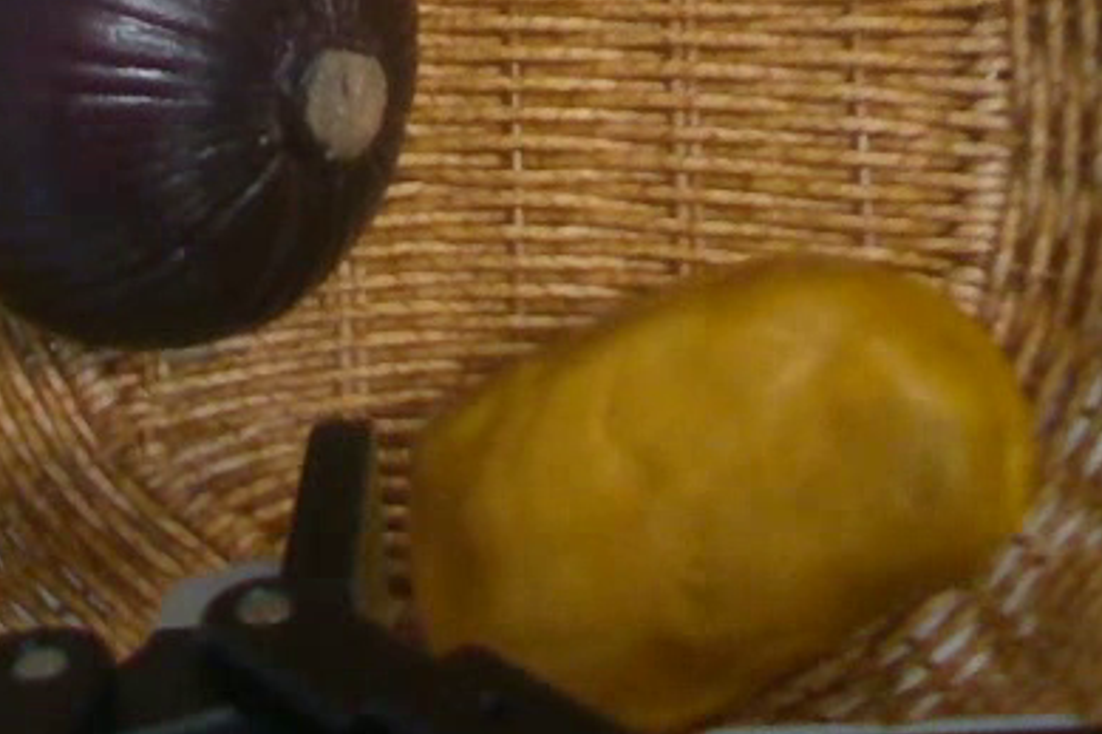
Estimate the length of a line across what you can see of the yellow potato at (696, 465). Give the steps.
Actual size ~ 5.6 cm
Opposite edges: (614, 312), (807, 671)
Apparent size = sqrt((807 - 614)**2 + (671 - 312)**2) = 408 px
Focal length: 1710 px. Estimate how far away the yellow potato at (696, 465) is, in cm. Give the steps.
Distance from the camera = focal length * actual size / apparent size = 1710 * 5.6 / 408 = 23.5 cm
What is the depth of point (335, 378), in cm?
29.1
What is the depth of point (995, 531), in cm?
23.3
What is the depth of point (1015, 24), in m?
0.28
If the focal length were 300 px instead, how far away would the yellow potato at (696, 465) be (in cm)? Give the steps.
Distance from the camera = focal length * actual size / apparent size = 300 * 5.6 / 408 = 4.1 cm
